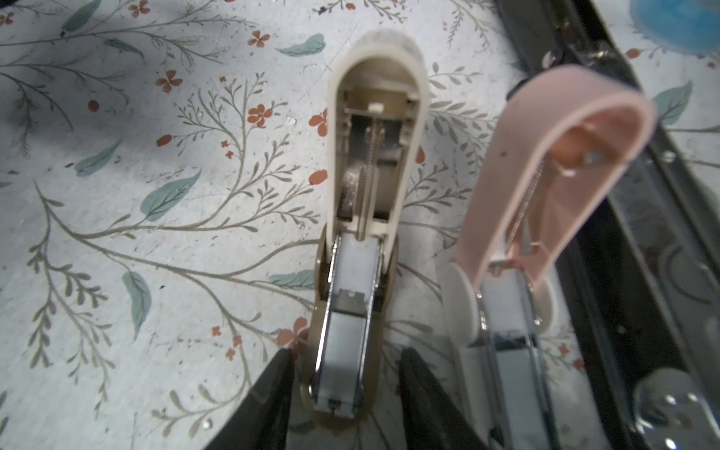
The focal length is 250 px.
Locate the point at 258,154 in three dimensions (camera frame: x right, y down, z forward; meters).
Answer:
(-0.044, -0.030, 0.126)

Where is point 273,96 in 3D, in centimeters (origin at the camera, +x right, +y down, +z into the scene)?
(-3.9, -6.1, 13.5)

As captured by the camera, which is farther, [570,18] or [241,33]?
[241,33]

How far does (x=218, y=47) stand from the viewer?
0.481ft

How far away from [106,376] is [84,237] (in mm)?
60

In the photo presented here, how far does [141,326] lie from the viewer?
0.105 meters

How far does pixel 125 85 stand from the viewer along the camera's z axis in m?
0.142

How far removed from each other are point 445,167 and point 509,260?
0.052 m

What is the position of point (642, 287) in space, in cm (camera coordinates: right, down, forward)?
(10.0, 2.2, 8.5)

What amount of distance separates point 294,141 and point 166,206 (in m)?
0.067

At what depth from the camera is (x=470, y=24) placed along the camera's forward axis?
144mm

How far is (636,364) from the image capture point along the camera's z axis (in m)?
0.086

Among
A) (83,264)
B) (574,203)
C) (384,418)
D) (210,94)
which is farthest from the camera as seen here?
(210,94)

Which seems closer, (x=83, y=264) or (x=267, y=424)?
(x=267, y=424)

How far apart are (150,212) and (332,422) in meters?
0.116

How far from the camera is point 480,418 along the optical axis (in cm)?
8.6

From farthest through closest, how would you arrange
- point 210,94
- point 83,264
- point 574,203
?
point 210,94 > point 83,264 > point 574,203

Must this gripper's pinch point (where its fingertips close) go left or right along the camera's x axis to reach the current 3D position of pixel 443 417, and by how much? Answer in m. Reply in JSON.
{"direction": "right", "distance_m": 0.025}

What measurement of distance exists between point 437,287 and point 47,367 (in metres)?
0.162

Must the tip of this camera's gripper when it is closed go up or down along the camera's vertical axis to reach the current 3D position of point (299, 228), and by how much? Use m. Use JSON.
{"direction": "up", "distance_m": 0.046}

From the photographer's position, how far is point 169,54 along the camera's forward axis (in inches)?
5.78

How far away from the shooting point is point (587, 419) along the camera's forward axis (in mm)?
90

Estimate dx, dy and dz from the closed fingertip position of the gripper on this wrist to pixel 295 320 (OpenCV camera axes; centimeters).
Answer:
(-2.0, -1.2, 0.9)

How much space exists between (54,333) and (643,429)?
0.722 ft

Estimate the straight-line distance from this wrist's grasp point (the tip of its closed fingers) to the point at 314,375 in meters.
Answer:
0.014

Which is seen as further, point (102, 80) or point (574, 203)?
point (102, 80)

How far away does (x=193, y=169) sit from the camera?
0.125 meters
